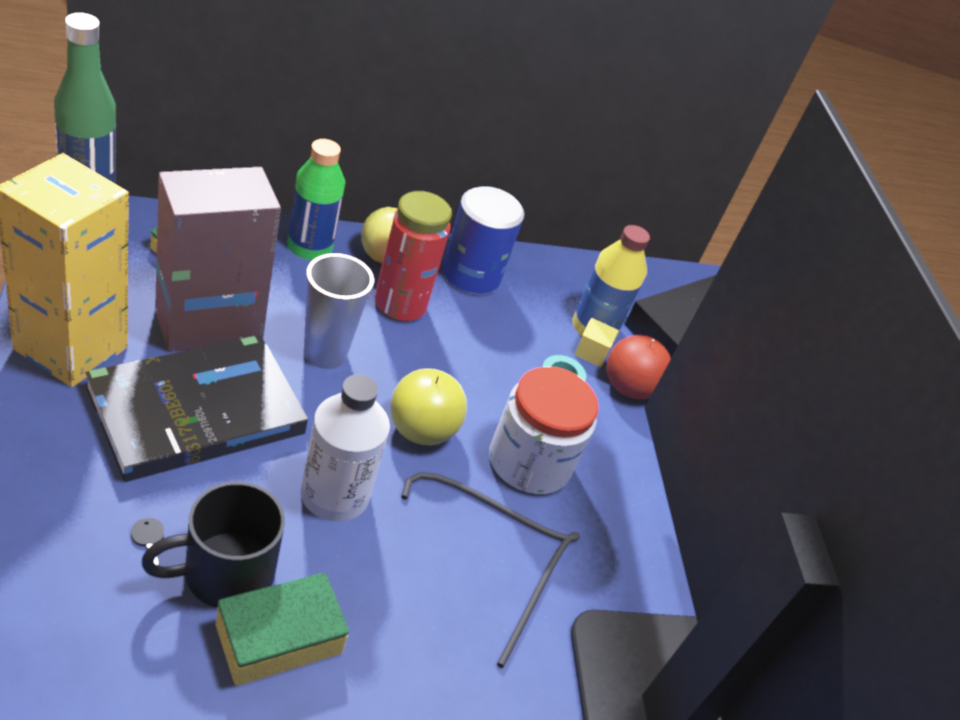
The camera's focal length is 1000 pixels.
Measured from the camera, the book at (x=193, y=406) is 95 cm away.
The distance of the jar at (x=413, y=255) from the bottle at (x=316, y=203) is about 14 cm.
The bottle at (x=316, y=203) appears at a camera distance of 111 cm.
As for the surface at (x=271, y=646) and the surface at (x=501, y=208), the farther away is the surface at (x=501, y=208).
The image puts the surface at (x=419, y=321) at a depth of 114 cm.
